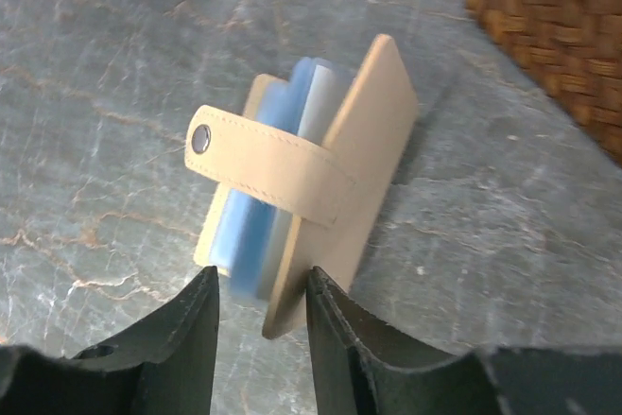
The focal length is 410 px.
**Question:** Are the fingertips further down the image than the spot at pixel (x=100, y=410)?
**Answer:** no

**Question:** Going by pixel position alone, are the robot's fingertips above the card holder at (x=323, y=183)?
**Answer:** no

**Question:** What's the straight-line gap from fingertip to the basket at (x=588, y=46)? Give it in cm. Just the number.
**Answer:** 14.5

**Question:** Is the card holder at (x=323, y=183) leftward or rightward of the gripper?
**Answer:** right

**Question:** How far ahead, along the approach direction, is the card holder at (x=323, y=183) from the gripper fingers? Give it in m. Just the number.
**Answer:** 0.012

